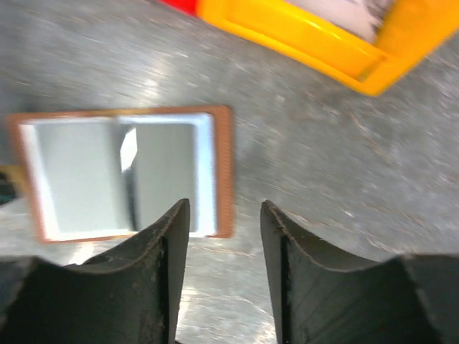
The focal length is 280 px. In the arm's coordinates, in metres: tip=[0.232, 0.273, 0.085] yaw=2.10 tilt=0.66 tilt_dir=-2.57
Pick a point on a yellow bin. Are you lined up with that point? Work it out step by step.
Yellow bin: at (417, 25)
Spot straight below the gripper: (227, 175)
Offset right in the image ~ 0.100 m
Offset up in the image ~ 0.092 m
Image right, in the arm's axes = (cos(yaw), sin(yaw)) = (cos(2.10), sin(2.10)) = (-0.505, 0.863)
Image up, in the arm's axes = (-sin(yaw), cos(yaw)) = (-0.863, -0.505)
Move = offset right * image right + offset up * image up = 0.100 * (-0.505, 0.863) + 0.092 * (-0.863, -0.505) = (-0.130, 0.040) m
Target = tip + move = (0.232, 0.273) + (-0.130, 0.040) = (0.102, 0.313) m
Length of the move = sqrt((-0.130)**2 + 0.040**2) = 0.136 m
Lined up (within 0.02 m)? 0.136 >= 0.02, so no
